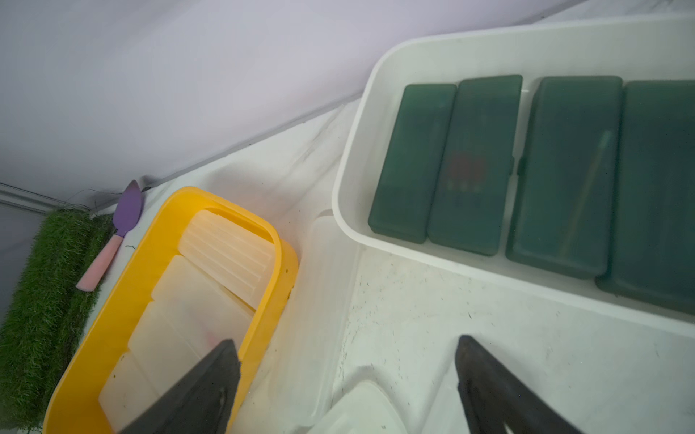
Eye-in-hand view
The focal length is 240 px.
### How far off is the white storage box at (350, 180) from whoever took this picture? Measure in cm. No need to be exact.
Around 29 centimeters

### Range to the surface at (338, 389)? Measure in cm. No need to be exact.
Around 27 centimeters

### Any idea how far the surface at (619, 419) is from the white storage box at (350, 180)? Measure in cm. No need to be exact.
Around 30 centimeters

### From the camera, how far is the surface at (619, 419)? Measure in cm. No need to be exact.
Around 19 centimeters

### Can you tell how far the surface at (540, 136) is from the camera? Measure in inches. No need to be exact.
Around 10 inches

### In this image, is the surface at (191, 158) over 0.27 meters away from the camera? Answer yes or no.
Yes

